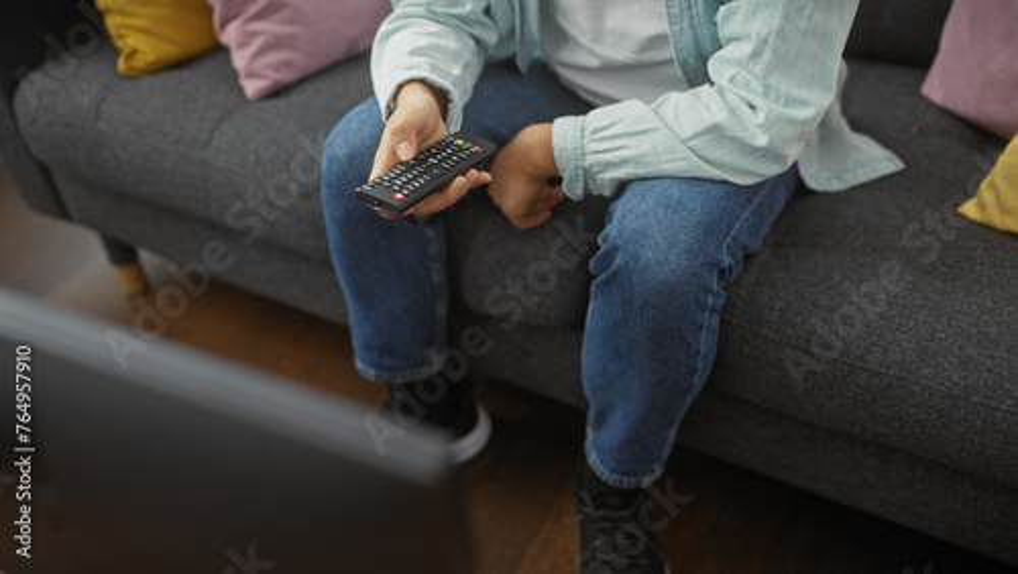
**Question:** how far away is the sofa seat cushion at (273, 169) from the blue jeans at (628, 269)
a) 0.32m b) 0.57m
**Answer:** b

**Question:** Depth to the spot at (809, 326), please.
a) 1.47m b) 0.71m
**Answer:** a

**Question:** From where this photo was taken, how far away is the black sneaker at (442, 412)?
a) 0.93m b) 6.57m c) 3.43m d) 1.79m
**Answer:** d

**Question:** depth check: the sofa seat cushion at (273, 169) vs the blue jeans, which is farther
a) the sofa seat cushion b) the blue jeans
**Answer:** a

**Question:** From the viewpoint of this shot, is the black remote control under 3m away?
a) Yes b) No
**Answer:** a

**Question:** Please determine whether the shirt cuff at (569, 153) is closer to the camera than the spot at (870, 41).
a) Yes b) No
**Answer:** a

